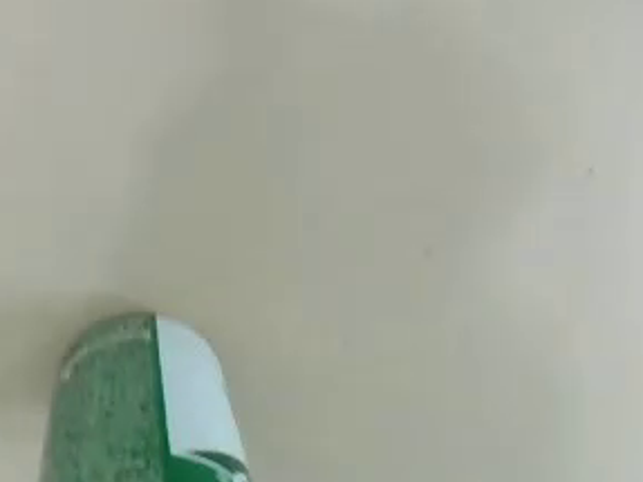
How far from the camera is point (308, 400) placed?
10.20 inches

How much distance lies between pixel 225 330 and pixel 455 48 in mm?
110

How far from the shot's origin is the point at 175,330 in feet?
0.741

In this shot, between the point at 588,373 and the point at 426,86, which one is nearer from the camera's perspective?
the point at 426,86

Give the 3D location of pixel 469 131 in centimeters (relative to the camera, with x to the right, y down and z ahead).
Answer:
(4.6, -3.4, 24.5)

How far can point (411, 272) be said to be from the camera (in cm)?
25.4

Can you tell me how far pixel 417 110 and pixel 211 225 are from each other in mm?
70

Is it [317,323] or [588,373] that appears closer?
[317,323]

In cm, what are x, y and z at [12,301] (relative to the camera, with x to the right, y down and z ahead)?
(-9.0, 1.6, 22.6)

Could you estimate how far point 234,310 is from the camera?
0.244m

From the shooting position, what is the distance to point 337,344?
25.6 centimetres

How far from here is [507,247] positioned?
0.855ft

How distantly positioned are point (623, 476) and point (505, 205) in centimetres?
13.1

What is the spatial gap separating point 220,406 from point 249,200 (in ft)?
0.218

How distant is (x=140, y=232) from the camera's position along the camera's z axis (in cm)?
23.0

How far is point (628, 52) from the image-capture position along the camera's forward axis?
251 mm

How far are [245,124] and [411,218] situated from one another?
59 millimetres

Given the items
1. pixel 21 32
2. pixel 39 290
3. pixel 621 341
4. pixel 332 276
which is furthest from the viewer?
pixel 621 341

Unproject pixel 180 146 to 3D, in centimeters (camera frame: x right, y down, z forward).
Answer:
(-3.9, -2.7, 22.6)

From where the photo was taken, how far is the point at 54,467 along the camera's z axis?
0.163 metres

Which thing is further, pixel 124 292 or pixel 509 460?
pixel 509 460

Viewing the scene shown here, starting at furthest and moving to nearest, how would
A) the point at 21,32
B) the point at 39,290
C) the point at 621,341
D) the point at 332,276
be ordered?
the point at 621,341
the point at 332,276
the point at 39,290
the point at 21,32

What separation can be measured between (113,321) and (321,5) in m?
0.110
